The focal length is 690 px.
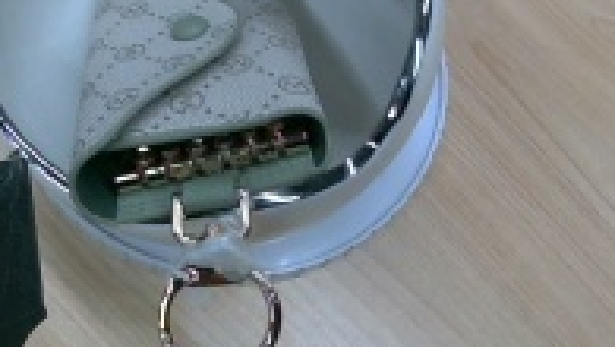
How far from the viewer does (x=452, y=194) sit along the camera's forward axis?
273 mm

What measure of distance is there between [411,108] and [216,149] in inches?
1.95

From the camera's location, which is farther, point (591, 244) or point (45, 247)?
point (591, 244)

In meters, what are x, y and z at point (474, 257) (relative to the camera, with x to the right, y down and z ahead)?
(0.064, 0.032, 0.267)

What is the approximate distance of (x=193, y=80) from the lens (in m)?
0.174

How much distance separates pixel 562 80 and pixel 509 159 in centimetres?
4.8

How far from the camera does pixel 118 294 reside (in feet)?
0.779

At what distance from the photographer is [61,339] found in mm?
230

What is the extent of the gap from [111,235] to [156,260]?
0.017m

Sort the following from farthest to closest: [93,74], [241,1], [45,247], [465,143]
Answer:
[465,143], [45,247], [241,1], [93,74]

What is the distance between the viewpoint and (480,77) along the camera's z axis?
0.292 metres

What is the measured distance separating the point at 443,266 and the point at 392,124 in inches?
4.35

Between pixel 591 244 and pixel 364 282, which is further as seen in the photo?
pixel 591 244

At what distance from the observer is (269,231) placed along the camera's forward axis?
17.3 centimetres

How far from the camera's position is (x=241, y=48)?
0.601ft

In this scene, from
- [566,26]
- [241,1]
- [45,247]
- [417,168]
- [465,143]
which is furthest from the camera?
[566,26]

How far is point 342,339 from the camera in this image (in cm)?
24.8

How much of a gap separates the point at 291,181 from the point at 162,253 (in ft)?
0.270

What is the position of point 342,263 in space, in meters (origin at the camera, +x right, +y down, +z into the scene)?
(0.013, 0.033, 0.256)

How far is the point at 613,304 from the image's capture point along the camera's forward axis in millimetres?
273

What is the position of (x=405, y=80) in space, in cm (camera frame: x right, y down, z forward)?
(2.4, -2.3, 16.6)

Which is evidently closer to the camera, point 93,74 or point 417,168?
point 93,74

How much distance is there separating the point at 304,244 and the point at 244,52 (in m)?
0.084
